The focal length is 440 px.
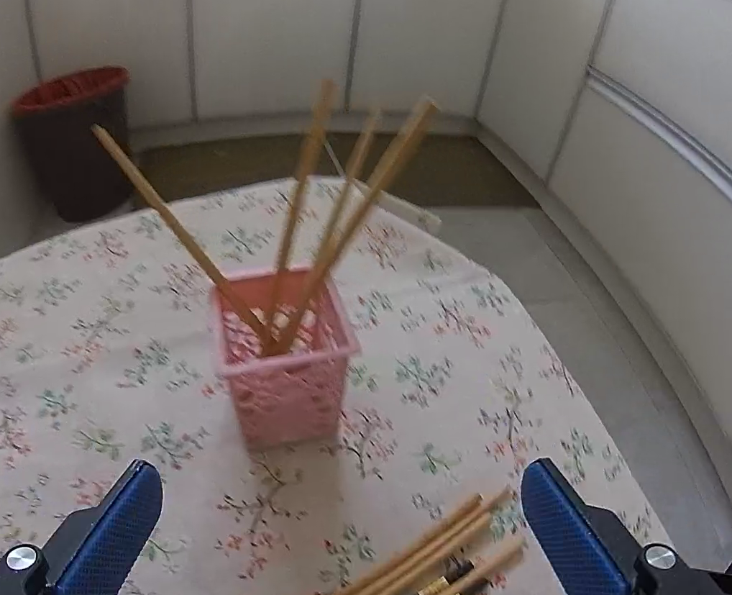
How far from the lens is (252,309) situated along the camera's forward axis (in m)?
0.279

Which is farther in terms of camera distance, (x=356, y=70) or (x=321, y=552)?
(x=356, y=70)

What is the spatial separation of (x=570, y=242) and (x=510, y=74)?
0.483m

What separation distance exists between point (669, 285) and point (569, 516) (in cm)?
81.5

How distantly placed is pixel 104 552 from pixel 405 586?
0.221m

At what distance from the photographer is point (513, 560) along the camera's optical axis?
0.825 feet

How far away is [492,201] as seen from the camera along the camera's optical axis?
1079mm

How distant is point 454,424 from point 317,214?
0.861ft

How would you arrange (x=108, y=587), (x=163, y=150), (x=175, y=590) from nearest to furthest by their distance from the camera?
(x=108, y=587), (x=175, y=590), (x=163, y=150)

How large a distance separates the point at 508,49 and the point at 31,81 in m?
1.210

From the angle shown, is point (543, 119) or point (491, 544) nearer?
point (491, 544)

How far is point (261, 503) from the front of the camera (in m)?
0.262

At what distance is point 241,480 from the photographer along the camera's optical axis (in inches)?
10.67

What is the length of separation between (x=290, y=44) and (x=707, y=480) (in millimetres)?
1303

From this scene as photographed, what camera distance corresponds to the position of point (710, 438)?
2.012 feet

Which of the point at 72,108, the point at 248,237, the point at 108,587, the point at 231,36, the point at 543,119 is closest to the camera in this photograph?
the point at 108,587

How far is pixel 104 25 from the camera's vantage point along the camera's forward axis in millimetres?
760

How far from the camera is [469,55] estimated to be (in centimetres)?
110.1

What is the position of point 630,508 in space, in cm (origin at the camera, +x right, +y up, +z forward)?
(21.8, -16.3, 28.3)

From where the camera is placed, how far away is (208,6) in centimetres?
82.6

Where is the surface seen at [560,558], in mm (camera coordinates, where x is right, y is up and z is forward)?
(44, -56, 79)

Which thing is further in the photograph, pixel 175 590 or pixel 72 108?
pixel 72 108

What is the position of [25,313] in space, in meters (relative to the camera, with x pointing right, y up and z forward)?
(-0.327, -0.006, 0.337)
